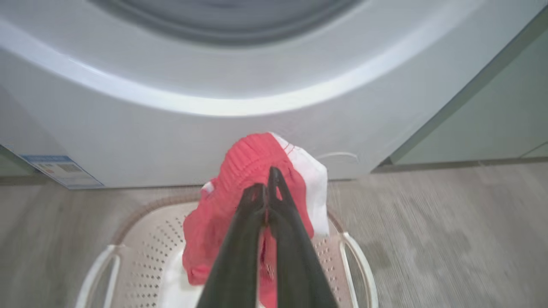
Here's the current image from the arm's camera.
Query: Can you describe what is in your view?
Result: My dark gripper is over a pale basket with red and white fabric in it, on a greyish floor in front of a white washing machine.
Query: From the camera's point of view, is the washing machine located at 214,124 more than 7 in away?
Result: Yes
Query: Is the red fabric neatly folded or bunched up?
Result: Bunched up
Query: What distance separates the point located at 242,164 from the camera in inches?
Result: 4 in
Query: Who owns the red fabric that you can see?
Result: I can't tell from the photo who owns the red fabric.
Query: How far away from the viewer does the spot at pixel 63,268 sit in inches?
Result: 13 in
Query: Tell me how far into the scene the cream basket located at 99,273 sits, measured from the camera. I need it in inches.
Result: 8 in
